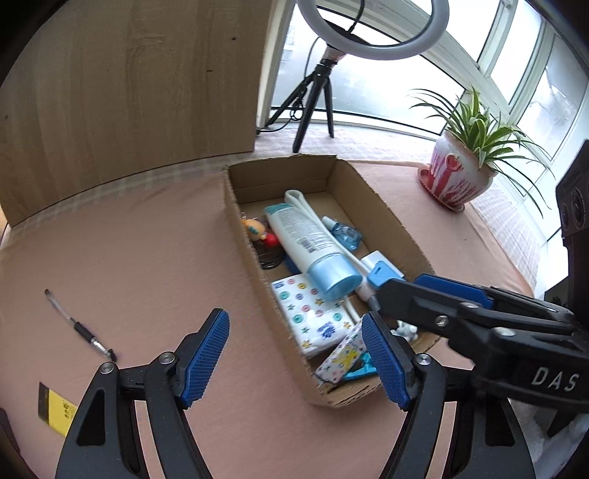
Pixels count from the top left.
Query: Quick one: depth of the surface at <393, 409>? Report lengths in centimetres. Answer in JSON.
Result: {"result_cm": 18}
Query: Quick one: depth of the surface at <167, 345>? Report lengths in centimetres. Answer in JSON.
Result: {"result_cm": 17}
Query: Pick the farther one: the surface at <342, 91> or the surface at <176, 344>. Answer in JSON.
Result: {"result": "surface at <342, 91>"}
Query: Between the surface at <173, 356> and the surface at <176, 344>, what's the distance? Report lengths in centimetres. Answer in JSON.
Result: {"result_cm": 13}
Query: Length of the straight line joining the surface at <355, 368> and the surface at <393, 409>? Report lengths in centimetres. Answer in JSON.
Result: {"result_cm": 8}
